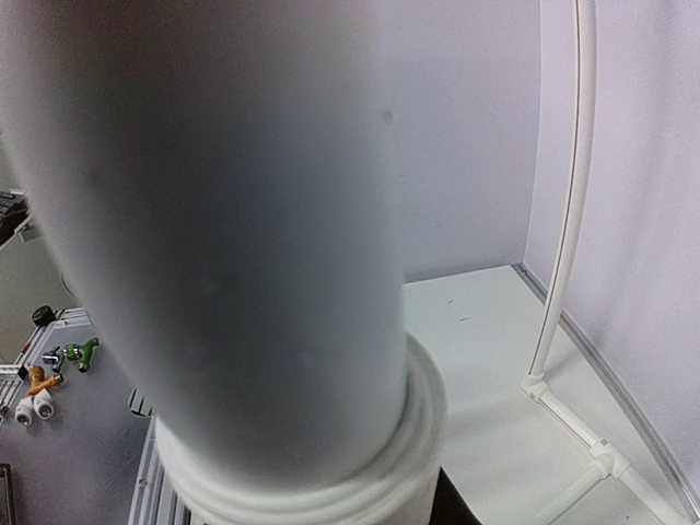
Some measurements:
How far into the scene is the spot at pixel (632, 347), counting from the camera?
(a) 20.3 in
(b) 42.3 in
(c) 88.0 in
a
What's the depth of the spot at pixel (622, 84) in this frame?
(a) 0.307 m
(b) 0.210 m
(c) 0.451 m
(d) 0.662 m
c
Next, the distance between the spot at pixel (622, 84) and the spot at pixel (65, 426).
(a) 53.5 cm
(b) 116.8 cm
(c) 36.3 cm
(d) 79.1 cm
b
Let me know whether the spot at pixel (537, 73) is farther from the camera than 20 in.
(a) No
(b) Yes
b
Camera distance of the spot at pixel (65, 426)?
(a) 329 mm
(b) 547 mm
b
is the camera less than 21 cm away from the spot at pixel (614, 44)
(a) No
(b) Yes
a
